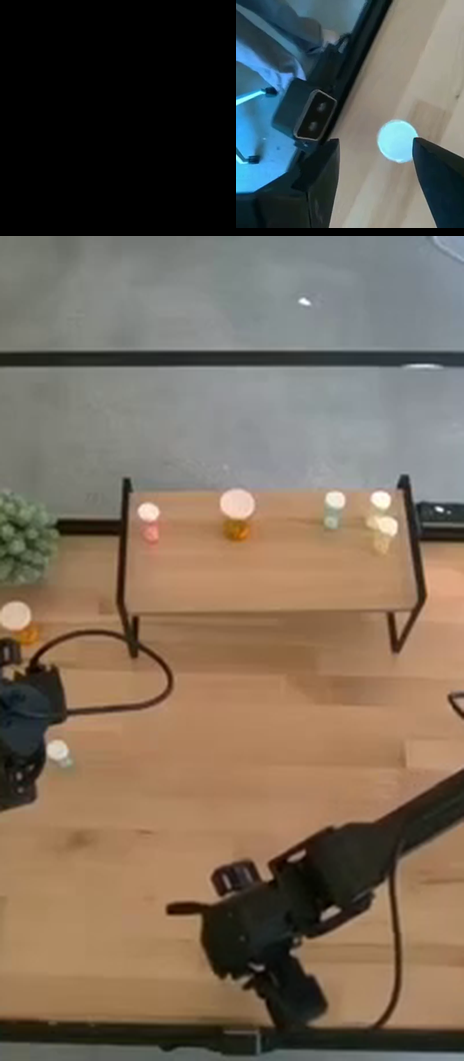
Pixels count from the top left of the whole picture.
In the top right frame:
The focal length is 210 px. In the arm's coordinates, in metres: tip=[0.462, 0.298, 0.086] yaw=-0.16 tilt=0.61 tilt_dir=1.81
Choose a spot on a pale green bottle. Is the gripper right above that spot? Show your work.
Pale green bottle: pixel (397, 140)
Spot straight below the gripper: (385, 149)
Error right in the image ≈ 0.008 m
Error up in the image ≈ 0.005 m
Image right, in the arm's axes = (cos(yaw), sin(yaw)) = (cos(-0.16), sin(-0.16)) = (0.987, -0.159)
Image up, in the arm's axes = (-sin(yaw), cos(yaw)) = (0.159, 0.987)
Move = error right × image right + error up × image up = 0.008 × (0.987, -0.159) + 0.005 × (0.159, 0.987) = (0.009, 0.004) m
New position = tip + move = (0.462, 0.298) + (0.009, 0.004) = (0.471, 0.302) m
Distance to move = √(0.009² + 0.004²) = 0.010 m
Lined up (within 0.02 m)? 0.010 < 0.02, so yes
